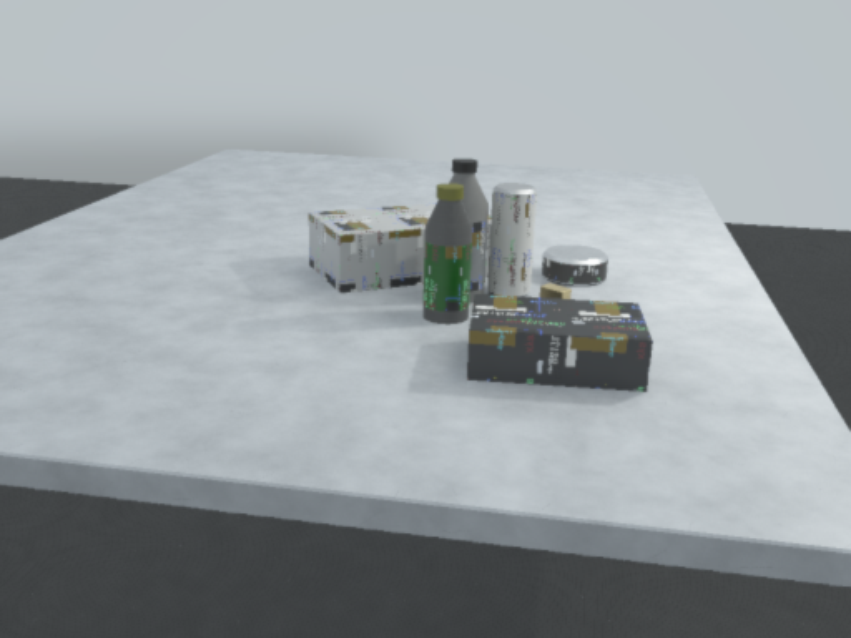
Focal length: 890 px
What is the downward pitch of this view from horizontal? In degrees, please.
Around 20°
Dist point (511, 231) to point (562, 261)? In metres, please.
Around 0.111m
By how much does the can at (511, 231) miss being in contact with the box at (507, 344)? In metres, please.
Around 0.142m
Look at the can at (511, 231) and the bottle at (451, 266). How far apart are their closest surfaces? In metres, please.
Around 0.070m
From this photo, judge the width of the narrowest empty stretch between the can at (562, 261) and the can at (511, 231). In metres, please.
Around 0.048m
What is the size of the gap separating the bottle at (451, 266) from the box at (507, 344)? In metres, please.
Around 0.050m
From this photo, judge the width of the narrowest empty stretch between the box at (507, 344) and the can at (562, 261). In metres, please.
Around 0.207m
